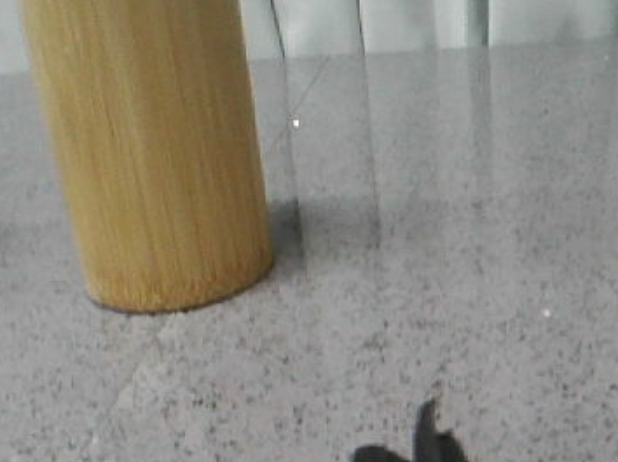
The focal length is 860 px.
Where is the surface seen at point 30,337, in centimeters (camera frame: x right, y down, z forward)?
(-10.7, 4.2, 34.6)

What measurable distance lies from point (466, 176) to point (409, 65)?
27.4 cm

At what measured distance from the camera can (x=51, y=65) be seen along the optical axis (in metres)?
0.321

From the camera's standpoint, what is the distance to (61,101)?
32.5cm

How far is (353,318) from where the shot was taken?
32.9 cm

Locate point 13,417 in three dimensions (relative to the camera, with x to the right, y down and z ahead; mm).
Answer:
(-97, 62, 295)

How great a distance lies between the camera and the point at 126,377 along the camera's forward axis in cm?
30.9

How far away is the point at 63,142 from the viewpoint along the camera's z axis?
333 millimetres

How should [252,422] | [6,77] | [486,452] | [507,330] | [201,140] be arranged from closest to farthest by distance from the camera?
[486,452], [252,422], [507,330], [201,140], [6,77]

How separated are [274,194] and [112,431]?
0.685ft

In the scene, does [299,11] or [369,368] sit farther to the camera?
[299,11]

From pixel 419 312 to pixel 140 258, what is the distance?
11.0 cm

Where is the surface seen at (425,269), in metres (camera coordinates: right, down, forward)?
(0.049, 0.016, 0.360)

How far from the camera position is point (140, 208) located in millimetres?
333

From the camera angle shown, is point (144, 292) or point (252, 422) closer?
point (252, 422)

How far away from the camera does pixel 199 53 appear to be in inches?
12.66

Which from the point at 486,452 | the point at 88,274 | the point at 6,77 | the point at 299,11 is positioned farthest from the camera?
the point at 6,77

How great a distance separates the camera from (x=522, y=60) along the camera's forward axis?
0.682 metres

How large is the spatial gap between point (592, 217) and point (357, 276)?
117 millimetres

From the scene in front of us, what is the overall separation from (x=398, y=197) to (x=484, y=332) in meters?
0.145

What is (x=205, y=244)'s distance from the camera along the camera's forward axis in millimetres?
344

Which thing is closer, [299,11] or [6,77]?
[299,11]

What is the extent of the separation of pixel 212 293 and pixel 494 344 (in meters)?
0.118
